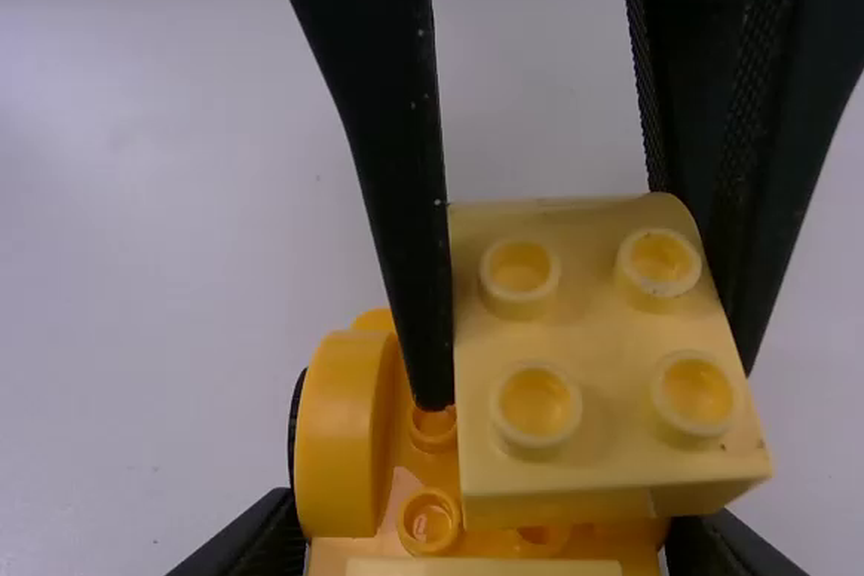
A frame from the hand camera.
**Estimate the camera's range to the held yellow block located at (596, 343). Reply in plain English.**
Relative to the camera, the held yellow block located at (596, 343) sits at a depth of 65 millimetres.

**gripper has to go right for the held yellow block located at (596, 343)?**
yes

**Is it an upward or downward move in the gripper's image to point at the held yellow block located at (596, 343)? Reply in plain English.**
In image space, the end effector points at the held yellow block located at (596, 343) after moving up.

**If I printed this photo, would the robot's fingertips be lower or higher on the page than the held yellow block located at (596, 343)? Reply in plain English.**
The robot's fingertips are lower in the photo.

